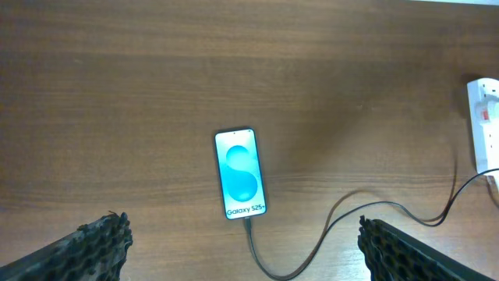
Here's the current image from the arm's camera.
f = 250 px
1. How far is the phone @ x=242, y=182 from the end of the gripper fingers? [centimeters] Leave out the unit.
36.9
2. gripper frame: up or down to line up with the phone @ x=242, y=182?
down
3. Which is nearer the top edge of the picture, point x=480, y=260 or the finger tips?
the finger tips
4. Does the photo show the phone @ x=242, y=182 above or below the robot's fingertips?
above
